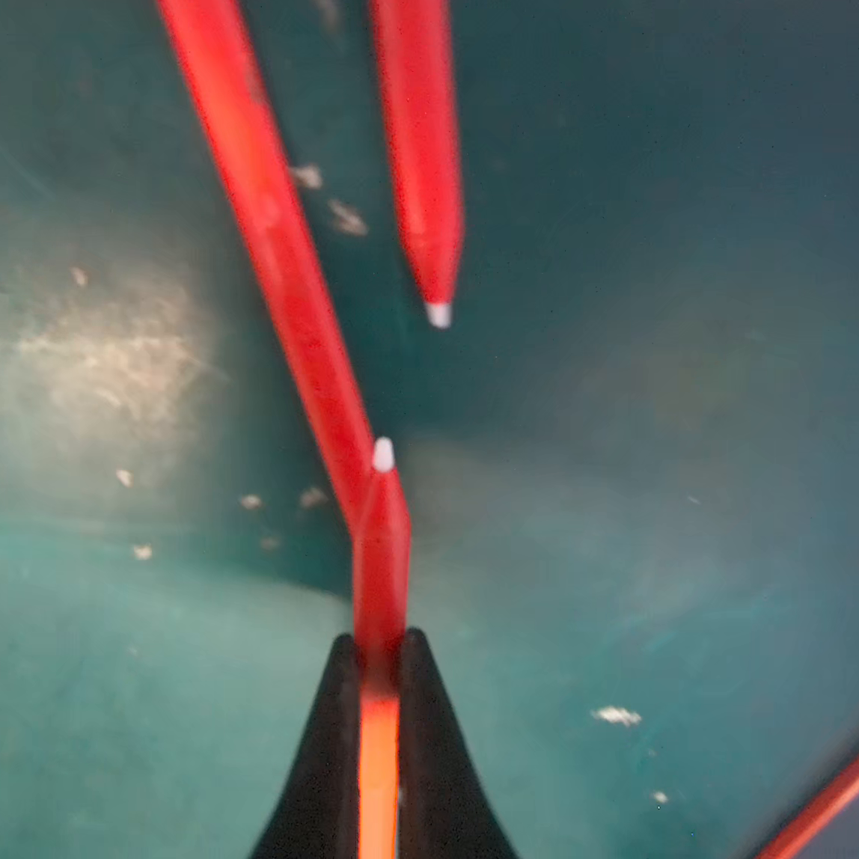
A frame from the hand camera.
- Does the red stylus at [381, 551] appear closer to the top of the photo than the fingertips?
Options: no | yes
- yes
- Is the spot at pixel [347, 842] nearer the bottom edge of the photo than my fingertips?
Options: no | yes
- yes
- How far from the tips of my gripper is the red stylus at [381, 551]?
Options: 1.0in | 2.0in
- 1.0in
